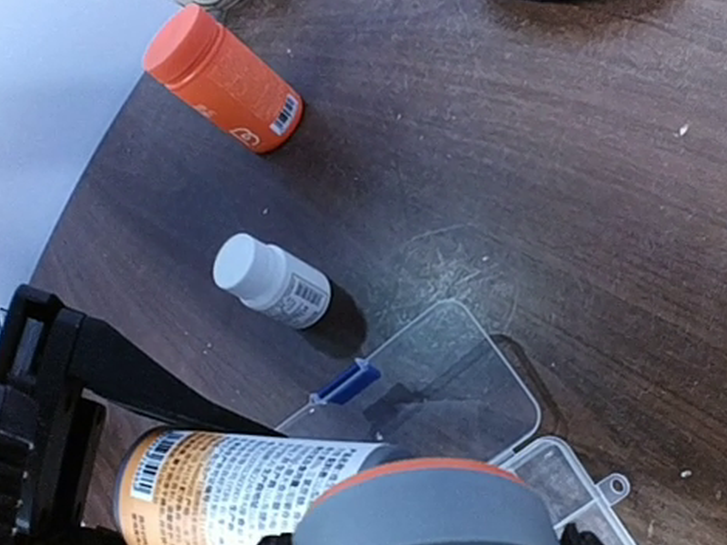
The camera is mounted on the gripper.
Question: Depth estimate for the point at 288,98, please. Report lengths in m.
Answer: 0.342 m

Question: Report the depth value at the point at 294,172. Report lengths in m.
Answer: 0.338 m

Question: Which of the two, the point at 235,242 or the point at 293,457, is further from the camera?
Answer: the point at 235,242

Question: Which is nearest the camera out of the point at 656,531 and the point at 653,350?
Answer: the point at 656,531

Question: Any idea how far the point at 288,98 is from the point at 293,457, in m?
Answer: 0.271 m

